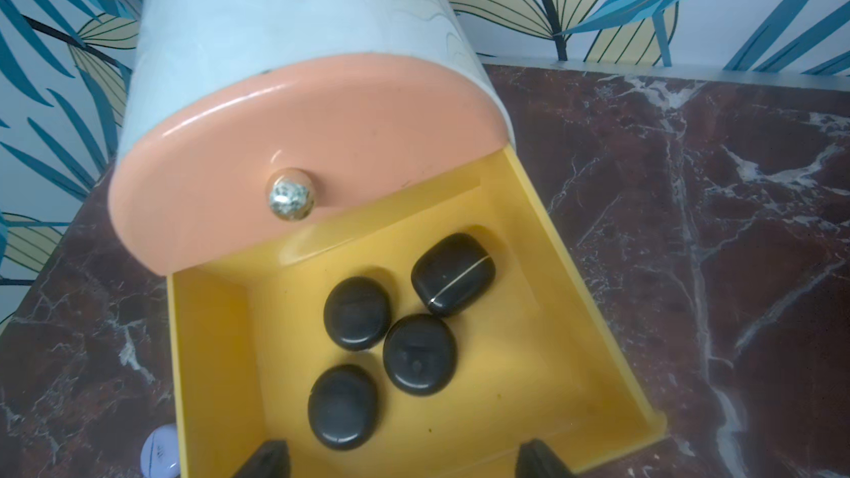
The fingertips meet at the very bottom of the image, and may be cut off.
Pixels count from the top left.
Left of the end effector or right of it, where's the marble at x=717, y=193? right
Along the approach direction, how far is the marble at x=717, y=193 past the fingertips in cm? about 25 cm
